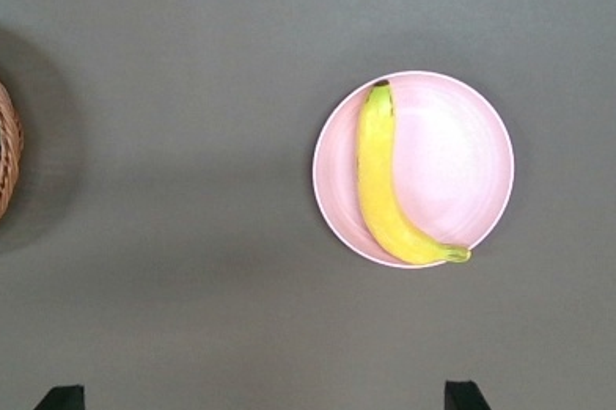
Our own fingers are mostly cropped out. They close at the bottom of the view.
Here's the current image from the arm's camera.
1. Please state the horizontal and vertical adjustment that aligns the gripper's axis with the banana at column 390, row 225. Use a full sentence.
The sideways and vertical offset from the gripper's axis to the banana at column 390, row 225 is 9.9 cm right and 4.3 cm down.
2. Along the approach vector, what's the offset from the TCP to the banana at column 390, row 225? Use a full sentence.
Depth-wise, along the approach, the banana at column 390, row 225 lies in front of the fingers by 43.4 cm.
